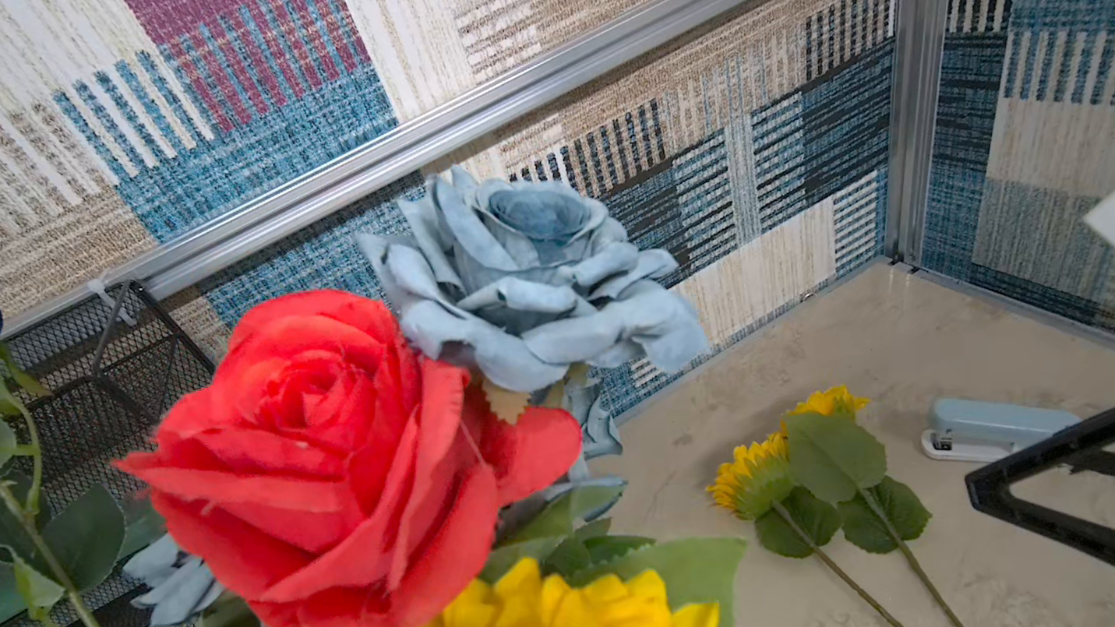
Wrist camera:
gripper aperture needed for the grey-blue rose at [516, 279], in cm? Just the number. 6.9
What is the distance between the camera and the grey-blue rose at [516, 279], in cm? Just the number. 11.9
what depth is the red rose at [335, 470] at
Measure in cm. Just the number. 9.7
